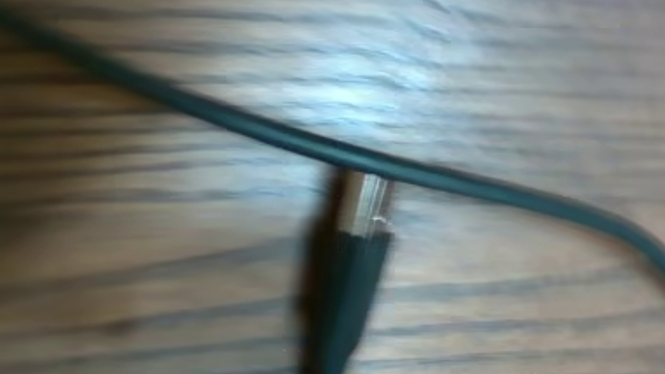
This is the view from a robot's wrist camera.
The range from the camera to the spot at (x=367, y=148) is 118 mm.
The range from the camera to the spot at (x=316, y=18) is 112 mm.
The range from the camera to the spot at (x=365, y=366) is 125 mm.
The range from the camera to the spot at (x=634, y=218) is 137 mm.
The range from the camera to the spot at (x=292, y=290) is 118 mm.
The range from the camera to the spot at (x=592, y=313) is 138 mm.
